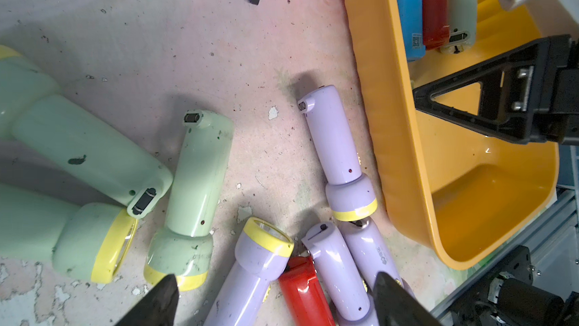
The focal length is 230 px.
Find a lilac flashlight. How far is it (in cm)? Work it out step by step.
Position in the image: (349, 188)
Endpoints: (315, 90), (358, 219)
Apparent span = √((358 - 315)² + (219 - 90)²) = 136 px
Physical span ≈ 11.7 cm
Distance = focal length × physical span / apparent span = 230 × 11.7 / 136 = 19.8 cm
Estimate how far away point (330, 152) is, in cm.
21.1
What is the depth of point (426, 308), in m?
0.310
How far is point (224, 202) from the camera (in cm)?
20.7
